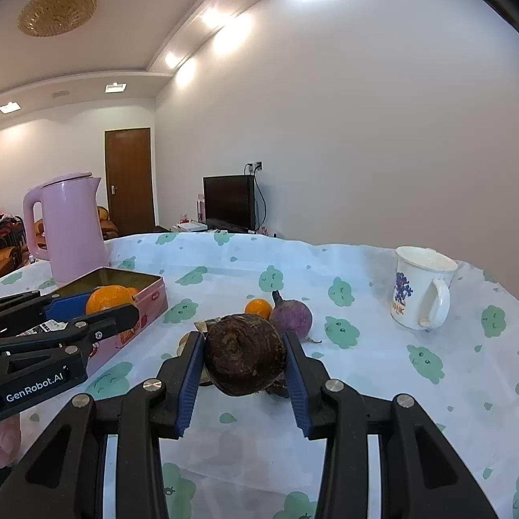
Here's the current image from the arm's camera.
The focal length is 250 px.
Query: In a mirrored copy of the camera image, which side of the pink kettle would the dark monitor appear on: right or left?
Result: Left.
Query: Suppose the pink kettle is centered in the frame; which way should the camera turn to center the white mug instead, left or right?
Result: Right.
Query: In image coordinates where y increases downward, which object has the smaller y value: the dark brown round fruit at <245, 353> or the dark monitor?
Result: The dark monitor.
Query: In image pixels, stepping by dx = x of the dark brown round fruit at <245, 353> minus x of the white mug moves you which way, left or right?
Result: Left.
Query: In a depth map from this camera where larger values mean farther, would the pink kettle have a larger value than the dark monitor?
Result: No.
